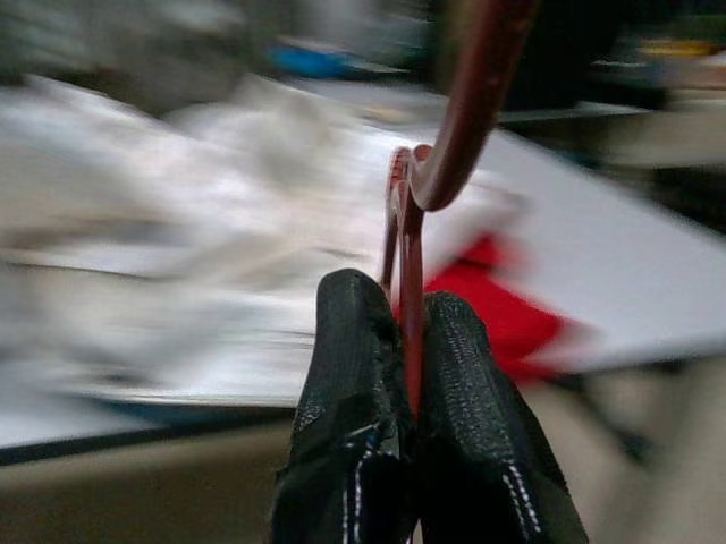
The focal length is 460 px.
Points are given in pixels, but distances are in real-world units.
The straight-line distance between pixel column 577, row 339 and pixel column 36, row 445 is 31.3 cm.
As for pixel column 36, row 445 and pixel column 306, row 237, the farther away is pixel column 306, row 237.
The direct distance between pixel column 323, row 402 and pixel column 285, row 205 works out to 29.9 cm.
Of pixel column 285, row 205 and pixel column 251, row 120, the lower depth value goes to pixel column 285, row 205.
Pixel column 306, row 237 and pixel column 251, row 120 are 16.9 cm apart.
